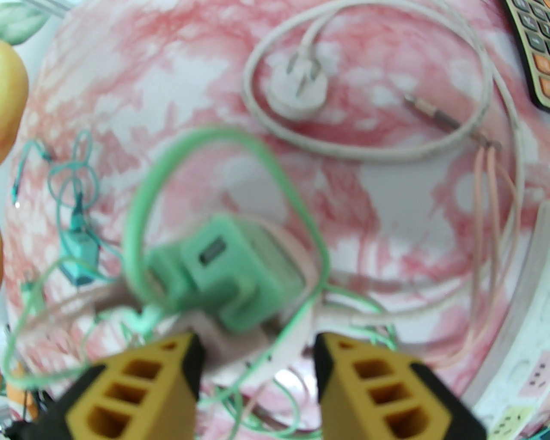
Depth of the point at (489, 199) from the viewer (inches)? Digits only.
4.9
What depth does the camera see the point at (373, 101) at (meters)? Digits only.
0.155
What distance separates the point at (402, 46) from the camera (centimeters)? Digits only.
14.6
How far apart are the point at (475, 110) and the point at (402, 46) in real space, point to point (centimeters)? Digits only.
6.3
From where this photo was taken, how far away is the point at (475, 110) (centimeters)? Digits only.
12.8
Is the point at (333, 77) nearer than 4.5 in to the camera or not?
No
